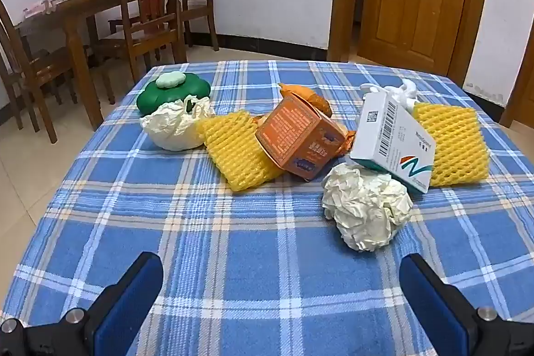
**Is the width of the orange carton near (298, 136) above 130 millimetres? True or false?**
False.

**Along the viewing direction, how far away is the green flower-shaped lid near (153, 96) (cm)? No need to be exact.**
30

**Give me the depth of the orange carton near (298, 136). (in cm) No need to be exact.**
20

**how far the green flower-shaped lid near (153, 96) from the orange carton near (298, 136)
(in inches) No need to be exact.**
8

